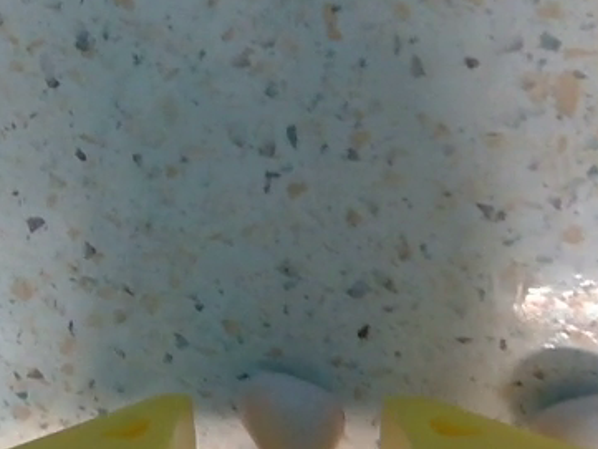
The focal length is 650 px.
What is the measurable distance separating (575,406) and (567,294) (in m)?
0.02

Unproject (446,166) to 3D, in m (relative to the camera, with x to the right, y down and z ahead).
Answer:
(0.020, -0.008, 0.090)

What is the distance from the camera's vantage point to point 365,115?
88 mm

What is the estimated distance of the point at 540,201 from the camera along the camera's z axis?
90 mm

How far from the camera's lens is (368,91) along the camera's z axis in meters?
0.09

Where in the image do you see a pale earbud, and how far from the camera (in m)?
[289,429], 0.094 m

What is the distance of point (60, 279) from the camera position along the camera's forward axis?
0.329 feet

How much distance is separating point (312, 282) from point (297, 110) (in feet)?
0.08

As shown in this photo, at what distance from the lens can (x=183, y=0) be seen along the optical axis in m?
0.09

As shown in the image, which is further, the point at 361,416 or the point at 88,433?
the point at 361,416

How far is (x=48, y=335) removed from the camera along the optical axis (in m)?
0.10

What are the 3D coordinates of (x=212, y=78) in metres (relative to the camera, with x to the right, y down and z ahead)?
(-0.012, -0.020, 0.088)

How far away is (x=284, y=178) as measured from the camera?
0.302 feet

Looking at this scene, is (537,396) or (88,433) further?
(537,396)

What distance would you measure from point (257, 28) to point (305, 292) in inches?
1.52

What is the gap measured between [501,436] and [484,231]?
0.03 metres

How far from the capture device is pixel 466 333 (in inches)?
3.84
